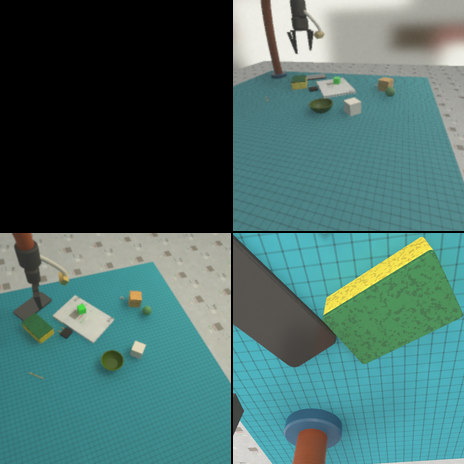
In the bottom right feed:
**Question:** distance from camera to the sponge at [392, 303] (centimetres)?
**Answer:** 20.2 centimetres

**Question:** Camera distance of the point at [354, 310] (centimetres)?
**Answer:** 20.8 centimetres

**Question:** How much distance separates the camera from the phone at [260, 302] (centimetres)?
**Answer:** 24.0 centimetres

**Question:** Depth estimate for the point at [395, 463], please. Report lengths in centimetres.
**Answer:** 247.7 centimetres

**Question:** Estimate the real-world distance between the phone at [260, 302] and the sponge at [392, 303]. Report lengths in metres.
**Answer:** 0.129 metres

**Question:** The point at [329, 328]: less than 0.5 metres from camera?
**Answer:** yep

